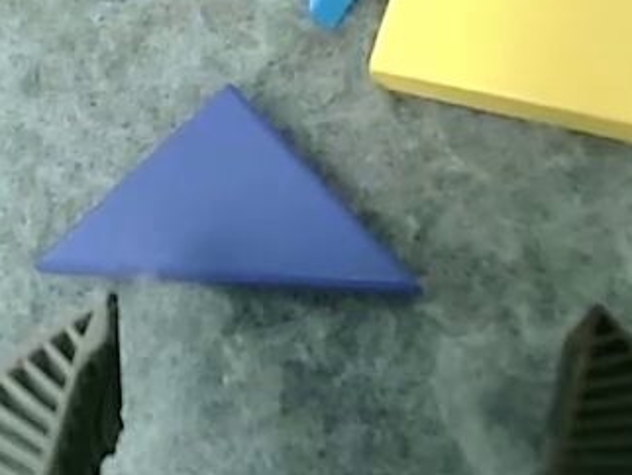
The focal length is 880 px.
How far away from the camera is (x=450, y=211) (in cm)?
15.1

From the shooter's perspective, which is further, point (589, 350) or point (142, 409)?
point (142, 409)

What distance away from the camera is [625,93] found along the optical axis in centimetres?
14.4

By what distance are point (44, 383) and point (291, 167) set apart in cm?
5.8

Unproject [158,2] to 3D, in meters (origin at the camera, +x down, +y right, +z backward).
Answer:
(-0.046, -0.031, -0.170)

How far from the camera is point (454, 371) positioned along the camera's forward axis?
0.478 ft

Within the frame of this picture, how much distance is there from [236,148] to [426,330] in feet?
0.14

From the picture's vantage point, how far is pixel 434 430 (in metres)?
0.14

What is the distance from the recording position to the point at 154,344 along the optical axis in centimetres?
15.6

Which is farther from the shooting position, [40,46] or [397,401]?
[40,46]

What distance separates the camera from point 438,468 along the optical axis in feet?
0.47

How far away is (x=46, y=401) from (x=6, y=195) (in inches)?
3.04

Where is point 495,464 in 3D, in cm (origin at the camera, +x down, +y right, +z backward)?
(3.4, 2.7, -14.2)

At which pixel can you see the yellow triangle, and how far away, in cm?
[560,24], 14.7 cm

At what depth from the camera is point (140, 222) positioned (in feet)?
0.49

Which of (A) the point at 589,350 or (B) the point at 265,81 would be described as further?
(B) the point at 265,81

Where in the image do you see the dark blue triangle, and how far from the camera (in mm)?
(228, 214), 147 mm

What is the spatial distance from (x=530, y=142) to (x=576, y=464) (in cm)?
6.4

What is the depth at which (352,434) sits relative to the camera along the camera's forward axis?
0.482 feet
